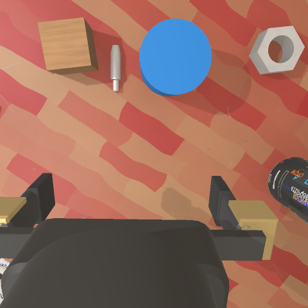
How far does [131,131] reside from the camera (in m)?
0.271

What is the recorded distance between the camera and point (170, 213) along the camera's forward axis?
0.290 m

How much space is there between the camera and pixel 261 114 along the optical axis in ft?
0.896

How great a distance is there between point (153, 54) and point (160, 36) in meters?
0.014

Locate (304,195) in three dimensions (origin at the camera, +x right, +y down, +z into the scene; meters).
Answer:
(0.126, 0.035, 0.219)

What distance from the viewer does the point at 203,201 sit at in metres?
0.289

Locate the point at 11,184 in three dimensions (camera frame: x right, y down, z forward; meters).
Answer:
(-0.149, 0.032, 0.277)

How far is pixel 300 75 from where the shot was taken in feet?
0.875

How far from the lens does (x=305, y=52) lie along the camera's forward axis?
0.263 meters

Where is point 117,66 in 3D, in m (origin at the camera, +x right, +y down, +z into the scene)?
(-0.035, -0.083, 0.250)

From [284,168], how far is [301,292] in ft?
0.554

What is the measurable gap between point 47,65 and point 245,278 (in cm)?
30.8

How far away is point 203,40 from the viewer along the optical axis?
0.654 feet

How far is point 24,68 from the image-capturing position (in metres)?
0.255

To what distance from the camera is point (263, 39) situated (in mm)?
240

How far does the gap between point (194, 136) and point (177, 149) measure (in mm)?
22
